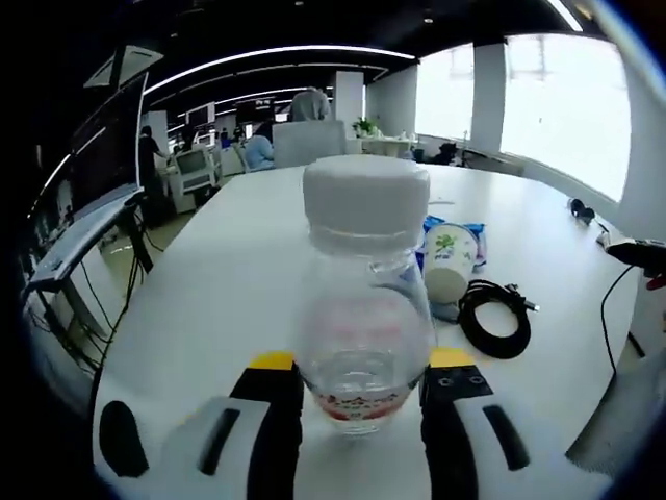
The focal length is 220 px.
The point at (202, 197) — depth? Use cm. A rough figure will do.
237
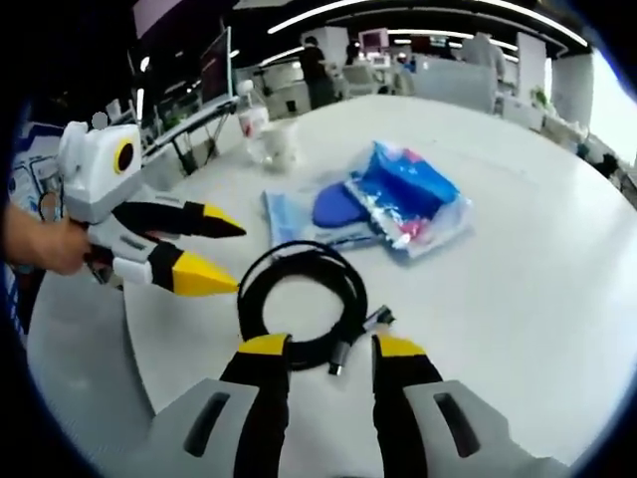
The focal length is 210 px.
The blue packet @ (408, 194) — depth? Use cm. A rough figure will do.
20
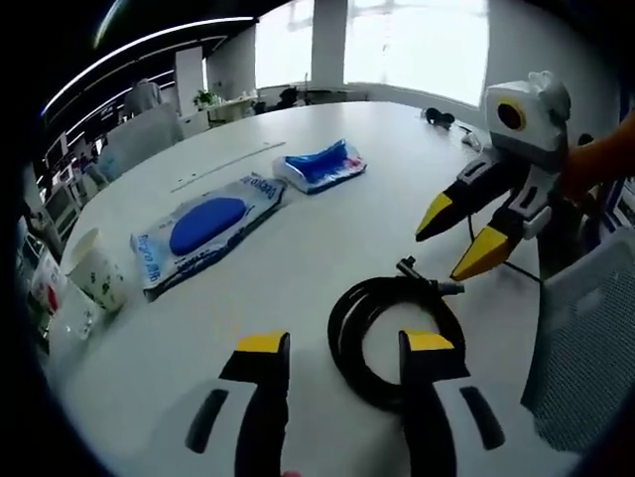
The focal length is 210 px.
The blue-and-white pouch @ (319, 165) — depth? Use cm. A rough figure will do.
31
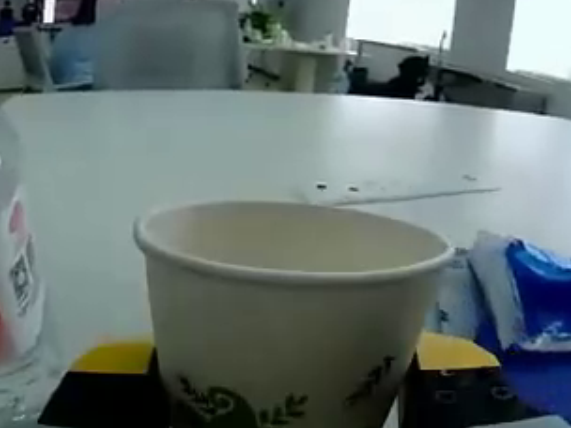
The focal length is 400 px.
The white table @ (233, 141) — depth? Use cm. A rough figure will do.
53
